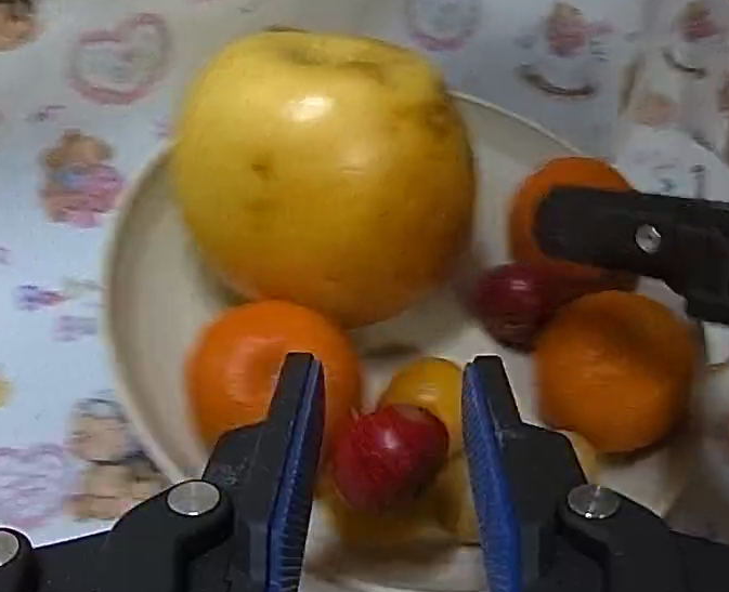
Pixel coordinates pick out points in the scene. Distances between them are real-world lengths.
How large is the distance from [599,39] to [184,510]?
281mm

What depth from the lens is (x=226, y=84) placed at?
16.1 centimetres

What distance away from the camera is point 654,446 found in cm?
19.1

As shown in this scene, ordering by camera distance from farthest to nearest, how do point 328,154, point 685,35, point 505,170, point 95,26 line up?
point 685,35, point 505,170, point 95,26, point 328,154

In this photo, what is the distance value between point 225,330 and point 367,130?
0.06 meters

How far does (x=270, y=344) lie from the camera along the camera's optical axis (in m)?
0.16

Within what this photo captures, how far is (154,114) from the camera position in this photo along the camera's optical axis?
0.714ft

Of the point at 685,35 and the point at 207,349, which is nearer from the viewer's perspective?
the point at 207,349

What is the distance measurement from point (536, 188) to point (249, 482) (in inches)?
6.39

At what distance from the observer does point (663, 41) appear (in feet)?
1.08

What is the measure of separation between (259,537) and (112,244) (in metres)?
0.13

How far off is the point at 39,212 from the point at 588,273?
0.18 m

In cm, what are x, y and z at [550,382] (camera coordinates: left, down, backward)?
(-5.3, 2.6, -18.6)

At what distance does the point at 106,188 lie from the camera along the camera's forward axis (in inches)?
8.60

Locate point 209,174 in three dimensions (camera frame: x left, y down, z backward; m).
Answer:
(0.039, -0.030, -0.163)

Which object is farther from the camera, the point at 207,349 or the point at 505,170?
the point at 505,170

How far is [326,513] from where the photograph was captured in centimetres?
16.4

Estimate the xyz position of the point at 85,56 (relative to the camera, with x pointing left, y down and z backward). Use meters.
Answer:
(0.090, -0.073, -0.188)

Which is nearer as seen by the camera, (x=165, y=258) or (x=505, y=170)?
(x=165, y=258)

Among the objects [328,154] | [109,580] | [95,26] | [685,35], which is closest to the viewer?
[109,580]

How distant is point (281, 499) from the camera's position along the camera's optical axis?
3.28 inches

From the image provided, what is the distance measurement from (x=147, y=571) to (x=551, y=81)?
0.27 metres

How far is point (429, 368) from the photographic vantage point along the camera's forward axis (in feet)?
0.58
